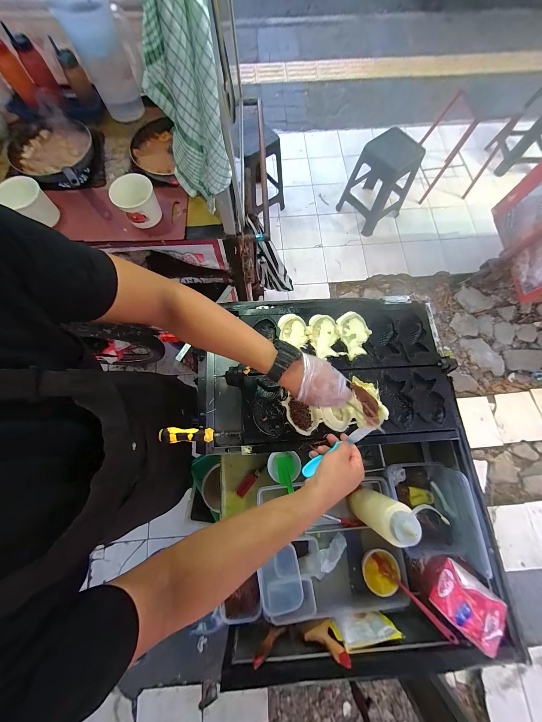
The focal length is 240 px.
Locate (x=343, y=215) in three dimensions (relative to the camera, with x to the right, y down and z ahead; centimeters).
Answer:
(54.7, -110.2, 178.5)

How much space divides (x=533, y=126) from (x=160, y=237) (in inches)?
107.45

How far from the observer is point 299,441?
1.758 ft

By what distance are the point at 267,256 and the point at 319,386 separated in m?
0.868

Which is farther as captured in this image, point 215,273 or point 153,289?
point 215,273

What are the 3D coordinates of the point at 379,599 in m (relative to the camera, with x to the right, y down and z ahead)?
(0.263, 0.580, 0.573)

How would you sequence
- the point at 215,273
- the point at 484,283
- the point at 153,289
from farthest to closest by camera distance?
the point at 484,283 > the point at 215,273 > the point at 153,289

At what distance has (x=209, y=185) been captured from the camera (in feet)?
1.474

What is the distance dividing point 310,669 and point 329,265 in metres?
1.851

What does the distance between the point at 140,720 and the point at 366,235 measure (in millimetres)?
2925

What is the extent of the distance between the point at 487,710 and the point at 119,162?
8.731 ft

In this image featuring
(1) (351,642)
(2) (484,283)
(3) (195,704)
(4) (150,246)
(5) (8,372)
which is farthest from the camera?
(2) (484,283)

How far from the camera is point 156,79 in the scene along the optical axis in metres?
0.320

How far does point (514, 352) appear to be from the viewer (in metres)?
1.582

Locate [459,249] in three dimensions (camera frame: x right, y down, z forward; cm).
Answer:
(138.8, -82.4, 174.3)

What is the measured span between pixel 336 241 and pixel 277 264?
0.862 m

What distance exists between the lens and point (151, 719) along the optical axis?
1067 mm

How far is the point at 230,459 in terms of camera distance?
0.700 m

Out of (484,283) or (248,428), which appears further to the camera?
(484,283)

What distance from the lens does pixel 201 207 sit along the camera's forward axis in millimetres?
689

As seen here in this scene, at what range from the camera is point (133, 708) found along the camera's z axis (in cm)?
107.6

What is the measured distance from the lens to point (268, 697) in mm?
1098
